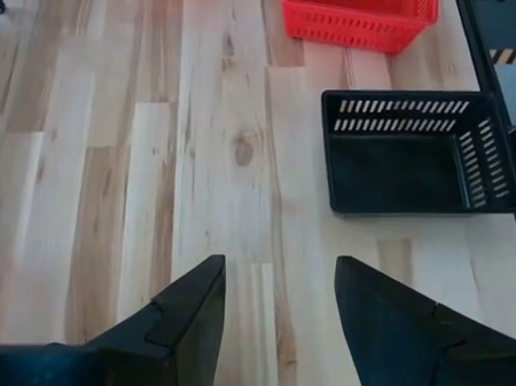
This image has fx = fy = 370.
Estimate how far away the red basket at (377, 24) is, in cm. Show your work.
Actual size ≈ 13.7 cm
Edges: (286, 26), (425, 26)
Size in the image = 425 - 286 = 139 px
Depth = focal length · actual size / size in the image = 370 · 13.7 / 139 = 36.5 cm
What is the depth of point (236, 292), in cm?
32.0
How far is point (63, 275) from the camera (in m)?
0.32
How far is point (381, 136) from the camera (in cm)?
37.0
